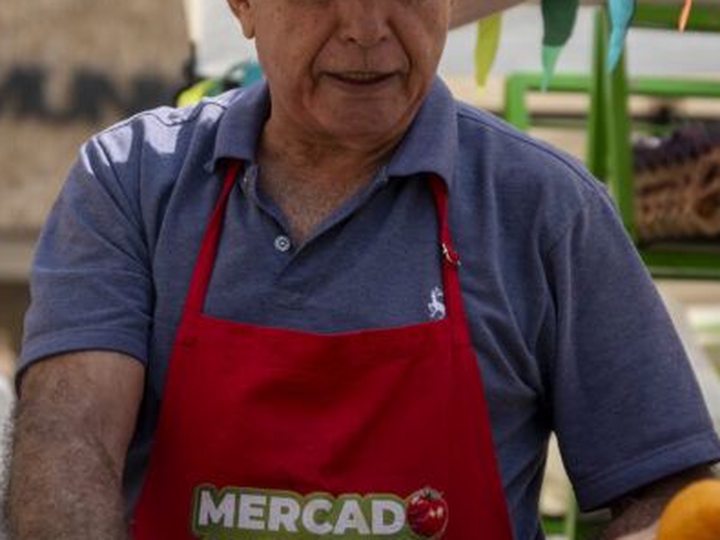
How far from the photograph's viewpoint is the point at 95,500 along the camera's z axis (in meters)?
2.28

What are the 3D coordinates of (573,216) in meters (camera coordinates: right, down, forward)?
(0.26, -0.07, 2.53)

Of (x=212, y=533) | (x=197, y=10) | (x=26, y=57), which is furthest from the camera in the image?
(x=26, y=57)

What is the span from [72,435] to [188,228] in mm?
313

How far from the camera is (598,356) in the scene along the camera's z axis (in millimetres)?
2513

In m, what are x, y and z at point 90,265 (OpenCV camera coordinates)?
(-0.32, -0.01, 2.49)

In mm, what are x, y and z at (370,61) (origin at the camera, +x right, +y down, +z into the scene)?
(13, -248, 2465)

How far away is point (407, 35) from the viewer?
2476 mm

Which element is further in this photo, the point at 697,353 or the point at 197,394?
the point at 697,353

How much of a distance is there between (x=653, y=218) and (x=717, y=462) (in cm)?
287

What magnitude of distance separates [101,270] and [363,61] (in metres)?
0.40

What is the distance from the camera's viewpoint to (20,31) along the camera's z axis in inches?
1011

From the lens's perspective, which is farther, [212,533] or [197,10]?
[197,10]

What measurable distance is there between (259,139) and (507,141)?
314 mm

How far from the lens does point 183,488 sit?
244cm

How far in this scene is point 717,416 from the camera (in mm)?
5227

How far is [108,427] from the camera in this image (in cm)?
240

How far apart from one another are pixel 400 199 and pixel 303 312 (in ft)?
0.66

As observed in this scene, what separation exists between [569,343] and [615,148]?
2.64 metres

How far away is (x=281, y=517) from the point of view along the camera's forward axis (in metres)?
2.38

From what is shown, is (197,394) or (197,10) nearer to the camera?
(197,394)

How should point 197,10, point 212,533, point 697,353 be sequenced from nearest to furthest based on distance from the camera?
point 212,533, point 697,353, point 197,10

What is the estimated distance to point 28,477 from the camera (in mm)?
2344
